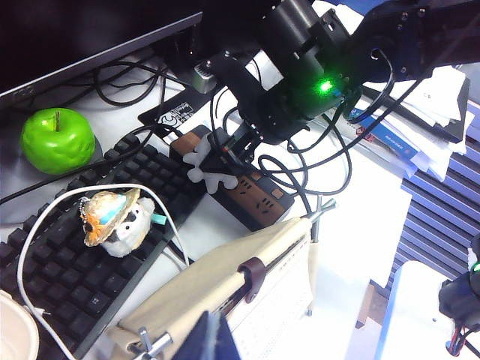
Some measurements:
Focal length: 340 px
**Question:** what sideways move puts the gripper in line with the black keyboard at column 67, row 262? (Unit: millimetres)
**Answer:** 176mm to the left

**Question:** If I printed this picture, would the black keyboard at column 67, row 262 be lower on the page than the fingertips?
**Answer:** no

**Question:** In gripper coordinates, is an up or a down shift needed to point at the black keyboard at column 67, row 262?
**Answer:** down

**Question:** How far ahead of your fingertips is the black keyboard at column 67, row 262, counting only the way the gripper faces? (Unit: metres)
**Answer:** 0.200m

